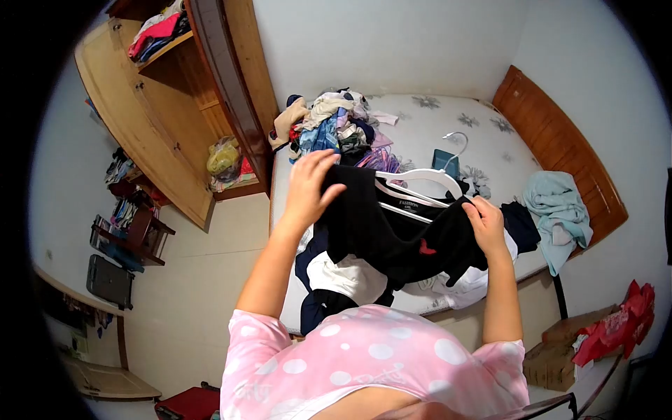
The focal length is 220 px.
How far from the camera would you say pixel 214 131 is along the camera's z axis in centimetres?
164.8

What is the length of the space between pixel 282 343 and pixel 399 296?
71.7 centimetres

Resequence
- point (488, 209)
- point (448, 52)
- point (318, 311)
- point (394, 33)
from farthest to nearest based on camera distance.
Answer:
point (448, 52)
point (394, 33)
point (318, 311)
point (488, 209)

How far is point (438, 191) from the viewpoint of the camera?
1.242 m

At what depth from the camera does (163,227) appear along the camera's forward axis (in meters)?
1.762

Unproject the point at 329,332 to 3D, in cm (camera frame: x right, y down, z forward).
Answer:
(-4.2, 18.7, 31.2)

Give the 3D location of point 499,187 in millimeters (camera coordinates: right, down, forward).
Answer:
(992, -201, 1232)

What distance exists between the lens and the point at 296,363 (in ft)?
0.782

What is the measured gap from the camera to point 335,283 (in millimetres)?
884

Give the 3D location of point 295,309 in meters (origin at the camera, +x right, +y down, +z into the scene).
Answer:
(-0.281, 0.433, 0.910)

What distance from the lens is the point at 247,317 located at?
1.061 feet

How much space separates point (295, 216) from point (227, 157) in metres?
1.649

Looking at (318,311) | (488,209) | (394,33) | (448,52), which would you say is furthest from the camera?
(448,52)

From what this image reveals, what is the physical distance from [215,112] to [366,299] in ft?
6.829

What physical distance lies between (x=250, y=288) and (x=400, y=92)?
2.032 meters

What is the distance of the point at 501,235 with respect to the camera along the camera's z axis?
1.071 ft

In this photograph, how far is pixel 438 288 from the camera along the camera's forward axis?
95.0cm

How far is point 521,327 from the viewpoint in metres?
0.300

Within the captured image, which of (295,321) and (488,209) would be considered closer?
(488,209)

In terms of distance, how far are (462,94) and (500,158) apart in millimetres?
916

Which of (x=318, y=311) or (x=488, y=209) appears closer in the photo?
(x=488, y=209)

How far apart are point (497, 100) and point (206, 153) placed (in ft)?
9.955
